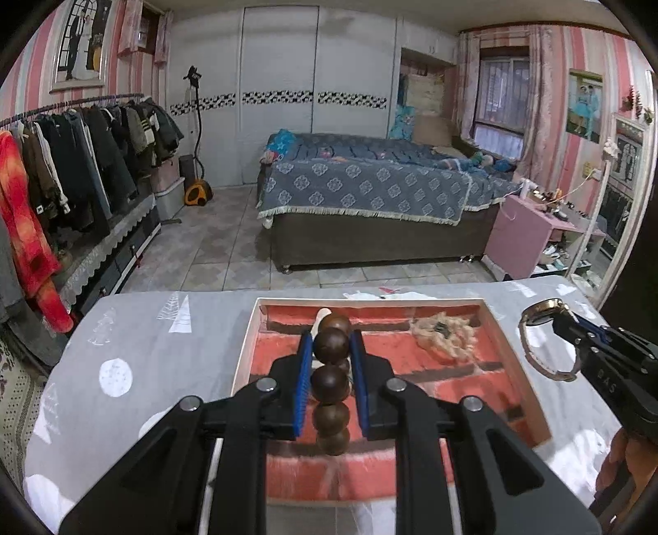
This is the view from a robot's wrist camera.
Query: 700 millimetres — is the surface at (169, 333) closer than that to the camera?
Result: yes
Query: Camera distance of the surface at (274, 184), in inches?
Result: approximately 49.4 inches
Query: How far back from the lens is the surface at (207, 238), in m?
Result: approximately 1.989 metres
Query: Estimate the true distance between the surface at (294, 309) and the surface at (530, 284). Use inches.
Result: approximately 18.8 inches
